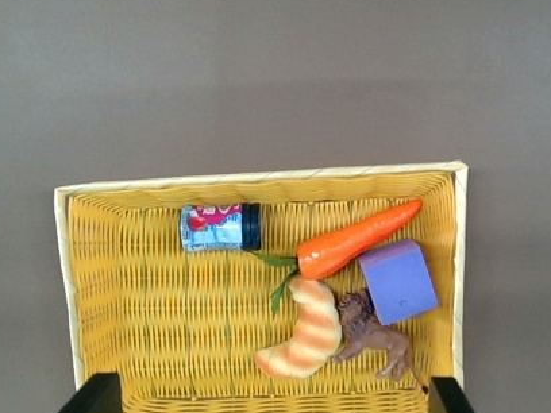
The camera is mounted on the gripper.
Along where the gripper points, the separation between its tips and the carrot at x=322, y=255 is 0.355 m.
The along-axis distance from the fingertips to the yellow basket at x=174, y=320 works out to 0.393 m.
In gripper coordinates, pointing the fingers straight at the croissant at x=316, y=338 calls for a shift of 0.016 m right and 0.127 m down.
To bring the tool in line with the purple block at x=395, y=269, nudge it right.
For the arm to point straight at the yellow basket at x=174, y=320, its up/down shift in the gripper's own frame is 0.120 m down.
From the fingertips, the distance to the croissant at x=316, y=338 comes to 0.382 m.
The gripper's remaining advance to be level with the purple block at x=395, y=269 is 0.346 m.
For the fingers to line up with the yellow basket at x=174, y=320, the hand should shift 0.138 m left.
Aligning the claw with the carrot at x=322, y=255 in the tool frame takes 0.021 m right and 0.039 m down.
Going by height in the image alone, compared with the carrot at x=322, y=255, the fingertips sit lower.
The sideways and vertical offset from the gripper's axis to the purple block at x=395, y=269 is 0.092 m right and 0.051 m down.
